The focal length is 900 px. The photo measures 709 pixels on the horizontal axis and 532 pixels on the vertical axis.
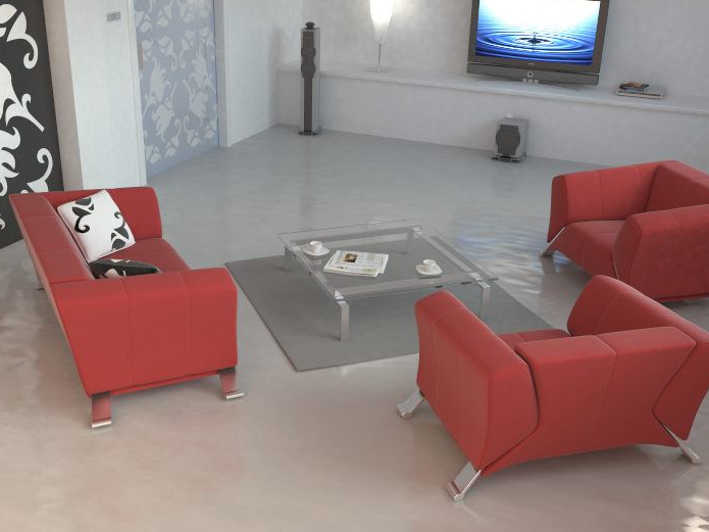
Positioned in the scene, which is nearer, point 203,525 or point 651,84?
point 203,525

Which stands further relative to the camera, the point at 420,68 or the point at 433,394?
the point at 420,68

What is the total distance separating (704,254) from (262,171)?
433 centimetres

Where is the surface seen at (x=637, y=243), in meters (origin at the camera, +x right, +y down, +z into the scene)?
(1.72, -0.13, 5.62)

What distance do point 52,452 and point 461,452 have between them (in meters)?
1.99

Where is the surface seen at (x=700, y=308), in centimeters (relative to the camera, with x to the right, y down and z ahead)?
(228, 29, 606)

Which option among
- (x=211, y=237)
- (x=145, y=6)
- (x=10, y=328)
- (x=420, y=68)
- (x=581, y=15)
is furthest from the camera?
(x=420, y=68)

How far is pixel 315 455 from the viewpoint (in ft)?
14.3

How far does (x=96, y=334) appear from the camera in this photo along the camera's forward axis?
4423 mm

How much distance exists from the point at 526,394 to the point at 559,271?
2.89m

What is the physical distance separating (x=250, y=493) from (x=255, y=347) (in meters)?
1.43

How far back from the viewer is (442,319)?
4278 millimetres

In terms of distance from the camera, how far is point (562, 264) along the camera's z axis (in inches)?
264

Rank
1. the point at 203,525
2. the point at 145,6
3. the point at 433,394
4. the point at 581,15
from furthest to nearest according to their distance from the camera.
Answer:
the point at 581,15, the point at 145,6, the point at 433,394, the point at 203,525

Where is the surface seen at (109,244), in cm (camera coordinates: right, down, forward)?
(-153, -13, 560)

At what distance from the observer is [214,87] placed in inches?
364

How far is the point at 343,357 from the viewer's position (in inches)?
207

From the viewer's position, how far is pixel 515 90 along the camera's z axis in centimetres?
925

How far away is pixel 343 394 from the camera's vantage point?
4895 mm

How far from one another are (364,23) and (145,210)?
205 inches

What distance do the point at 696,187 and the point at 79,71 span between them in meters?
4.54

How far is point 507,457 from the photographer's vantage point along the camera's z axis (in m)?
4.03

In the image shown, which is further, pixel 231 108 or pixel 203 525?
pixel 231 108
